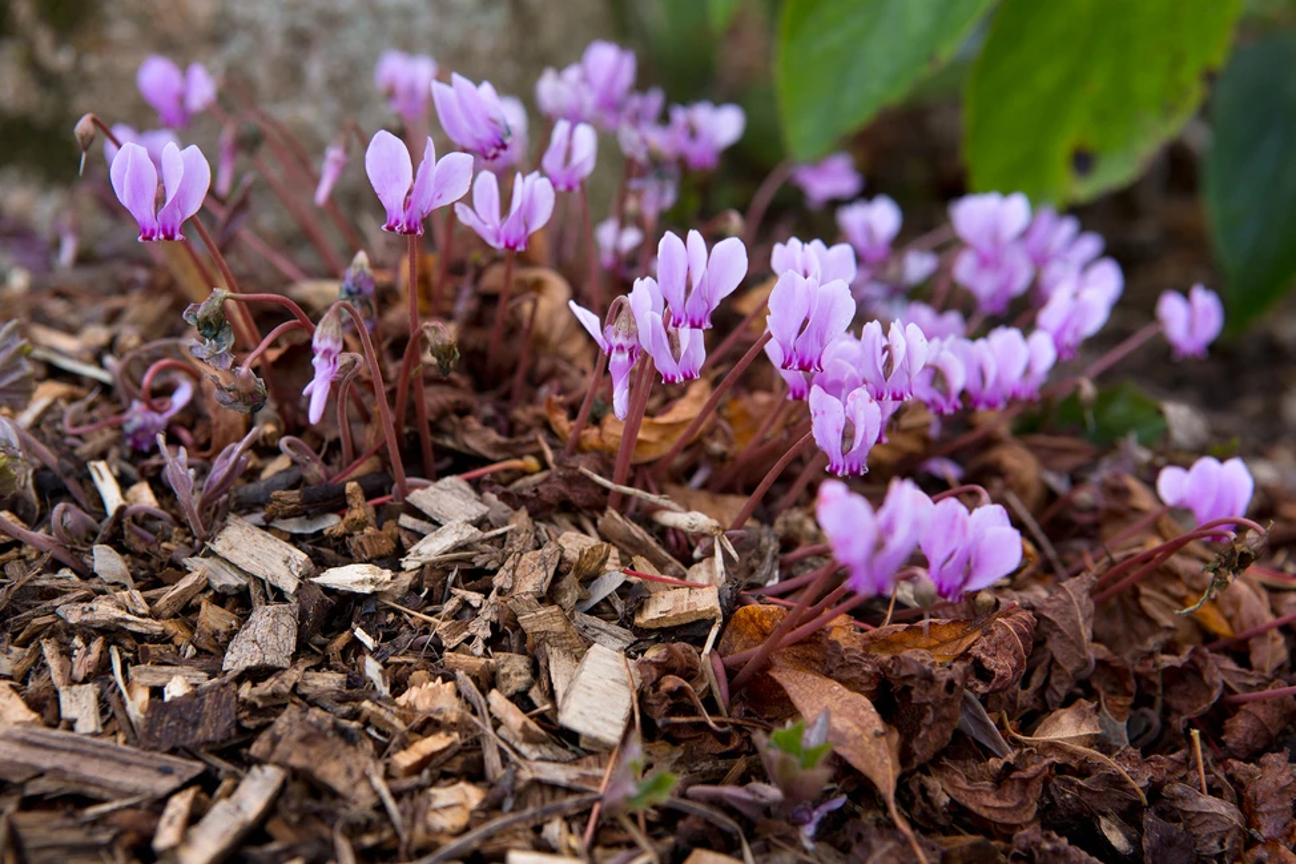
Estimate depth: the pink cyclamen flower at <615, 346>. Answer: 352 mm
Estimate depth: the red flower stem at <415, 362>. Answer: 392 mm
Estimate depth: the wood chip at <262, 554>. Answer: 378 mm
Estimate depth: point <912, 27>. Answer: 498 mm
